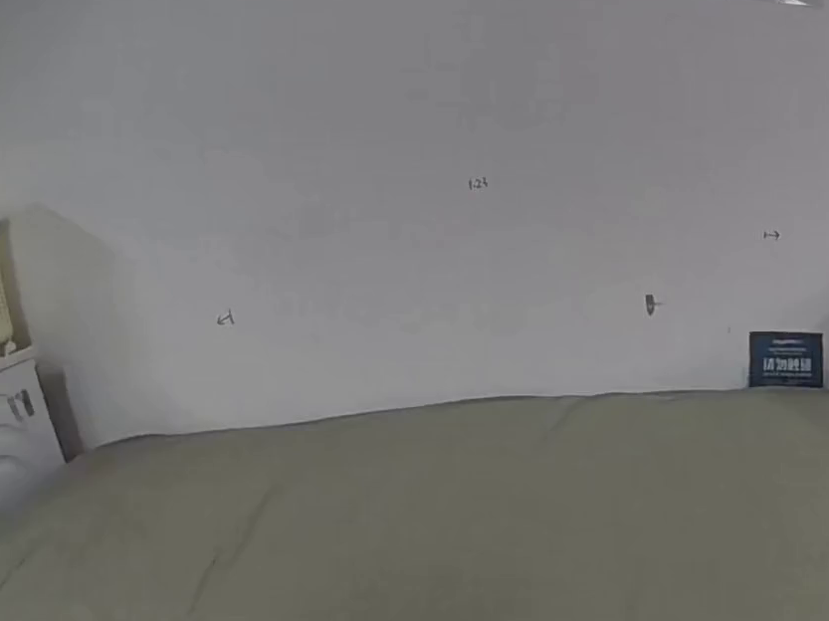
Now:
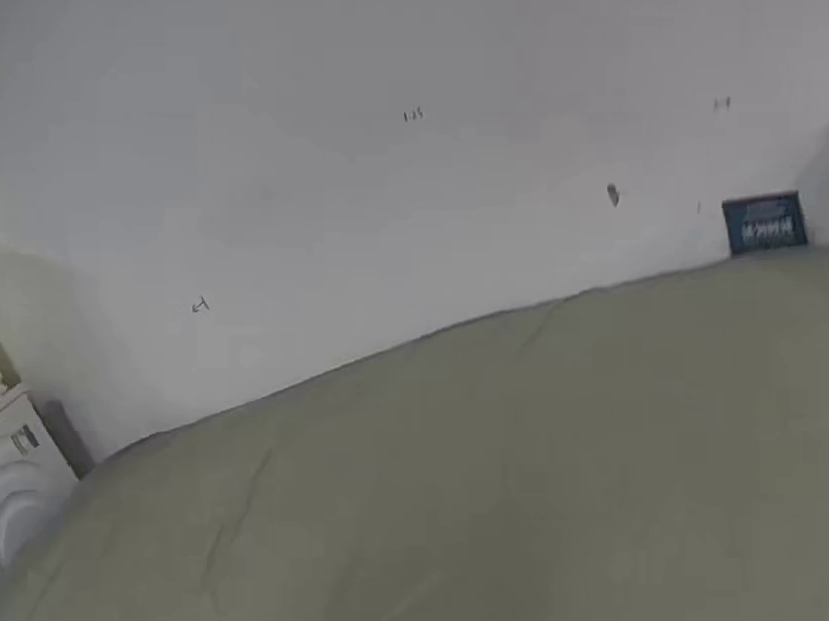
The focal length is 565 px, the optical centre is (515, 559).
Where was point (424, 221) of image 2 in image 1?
[464, 290]
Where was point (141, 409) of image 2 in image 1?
[144, 405]
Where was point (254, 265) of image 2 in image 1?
[289, 292]
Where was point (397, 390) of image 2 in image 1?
[409, 456]
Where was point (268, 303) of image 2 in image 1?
[294, 333]
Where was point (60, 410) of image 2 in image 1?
[62, 384]
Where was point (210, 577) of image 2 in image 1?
[197, 609]
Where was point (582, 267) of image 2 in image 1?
[605, 368]
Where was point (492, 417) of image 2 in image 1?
[503, 509]
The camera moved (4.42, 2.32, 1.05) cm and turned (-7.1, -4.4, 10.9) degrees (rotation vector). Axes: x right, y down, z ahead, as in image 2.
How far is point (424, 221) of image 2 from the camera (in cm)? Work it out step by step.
Match in image 1: (464, 290)
Lens distortion: too large to triangulate
Depth by eye ≈ 103.0 cm
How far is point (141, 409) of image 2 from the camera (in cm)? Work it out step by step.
Match in image 1: (144, 405)
Lens distortion: too large to triangulate
Depth by eye ≈ 129.8 cm
